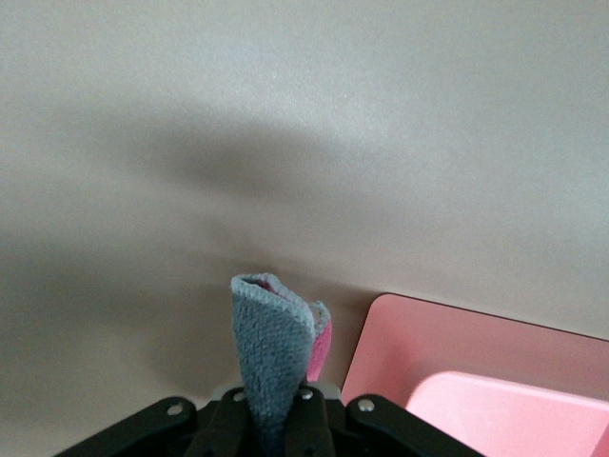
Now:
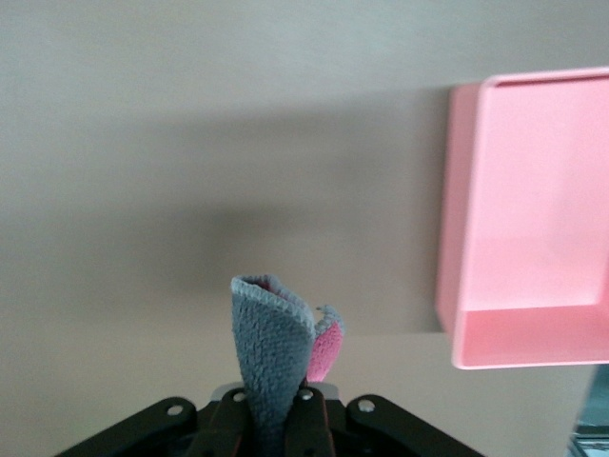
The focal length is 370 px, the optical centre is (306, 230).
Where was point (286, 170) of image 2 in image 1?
[56, 349]
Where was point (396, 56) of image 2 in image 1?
[287, 227]
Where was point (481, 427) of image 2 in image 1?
out of view
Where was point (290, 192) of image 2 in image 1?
[55, 384]
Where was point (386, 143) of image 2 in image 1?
hidden
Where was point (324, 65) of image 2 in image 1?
[162, 203]
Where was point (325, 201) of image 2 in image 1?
[117, 411]
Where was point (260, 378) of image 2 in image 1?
on the gripper
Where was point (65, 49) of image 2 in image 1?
out of view
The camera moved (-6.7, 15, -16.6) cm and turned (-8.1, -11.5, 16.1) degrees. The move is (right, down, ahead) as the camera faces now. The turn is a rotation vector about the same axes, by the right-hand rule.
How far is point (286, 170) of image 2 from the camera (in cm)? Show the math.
Match in image 1: (56, 349)
Lens distortion: small
Without the rotation = (56, 349) rotated by (8.1, 11.5, -16.1) degrees = (188, 332)
Disparity in y = 332 - 170 = 162 px
Pixels from centre = 332 - 230 = 102 px
Depth = (focal length * move down - pixels from centre * move ahead) / disparity = (370 * 15 - 102 * (-16.6)) / 162 = (5550 - (-1693.2)) / 162 = 7243.2 / 162 = 44.7 cm
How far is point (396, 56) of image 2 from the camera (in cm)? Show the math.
Match in image 1: (287, 227)
Lens distortion: small
Without the rotation = (287, 227) rotated by (8.1, 11.5, -16.1) degrees = (353, 169)
Disparity in y = 169 - 56 = 113 px
Pixels from centre = 169 - 230 = -61 px
Depth = (focal length * move down - pixels from centre * move ahead) / disparity = (370 * 15 - (-61) * (-16.6)) / 113 = (5550 - 1012.6) / 113 = 4537.4 / 113 = 40.2 cm
